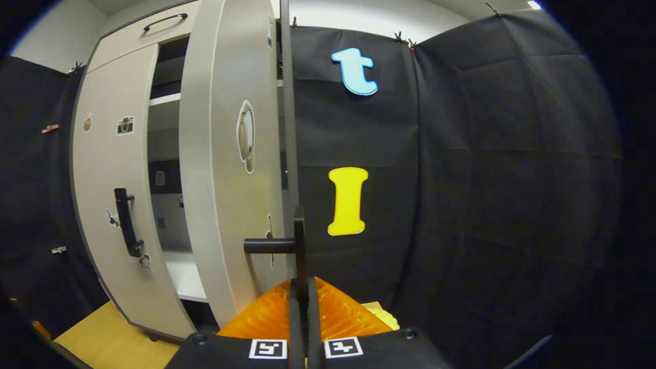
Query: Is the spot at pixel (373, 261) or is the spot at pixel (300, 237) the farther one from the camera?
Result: the spot at pixel (373, 261)
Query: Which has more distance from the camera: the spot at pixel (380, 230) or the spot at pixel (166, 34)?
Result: the spot at pixel (380, 230)
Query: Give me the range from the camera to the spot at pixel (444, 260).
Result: 75.6 cm
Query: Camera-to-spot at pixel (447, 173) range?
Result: 76.7 cm
